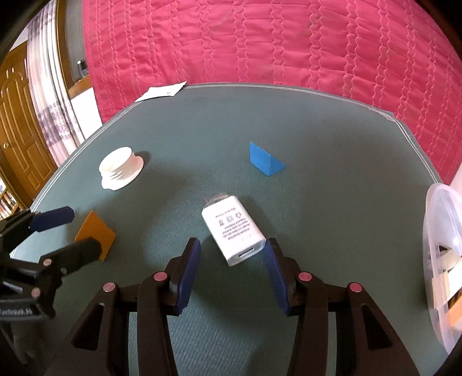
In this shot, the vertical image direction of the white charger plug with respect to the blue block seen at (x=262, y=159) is down.
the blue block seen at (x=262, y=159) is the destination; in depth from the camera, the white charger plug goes farther
